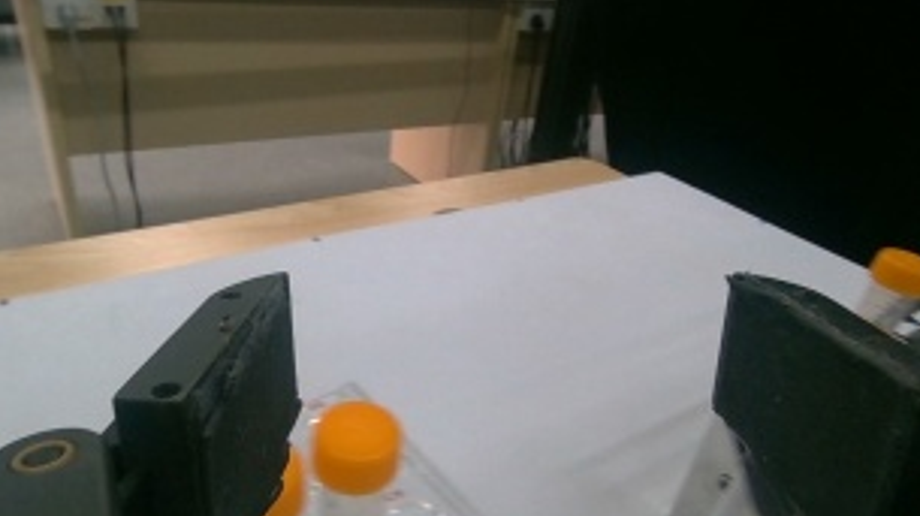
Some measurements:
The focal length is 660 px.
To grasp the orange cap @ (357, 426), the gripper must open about 0.019 metres.
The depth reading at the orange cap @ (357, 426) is 0.152 metres.
